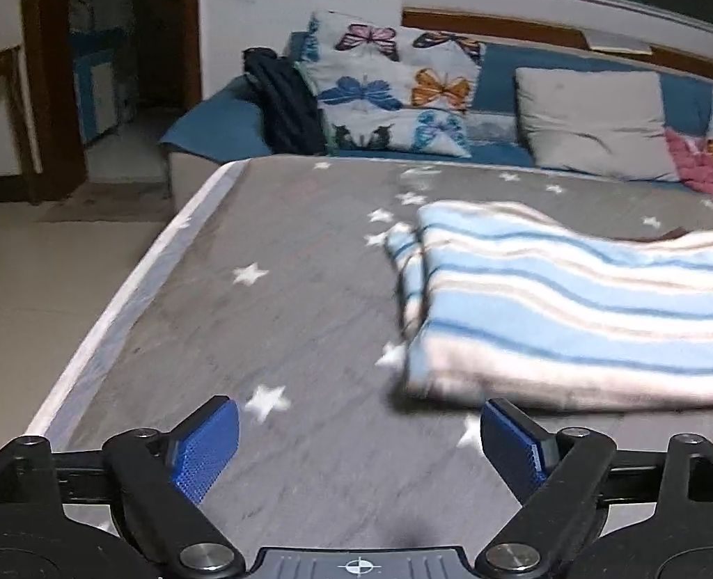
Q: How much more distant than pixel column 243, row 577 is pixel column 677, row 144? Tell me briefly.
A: That's about 162.0 cm.
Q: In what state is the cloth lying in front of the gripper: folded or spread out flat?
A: Folded.
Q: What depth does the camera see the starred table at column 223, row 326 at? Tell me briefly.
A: It's roughly 31.5 cm from the lens.
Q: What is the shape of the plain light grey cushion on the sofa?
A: The plain light grey cushion is roughly square.
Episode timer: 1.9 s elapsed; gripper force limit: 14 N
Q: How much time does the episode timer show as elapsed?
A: 1.9 s
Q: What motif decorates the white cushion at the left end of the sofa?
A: The white cushion is decorated with butterflies in several colours.
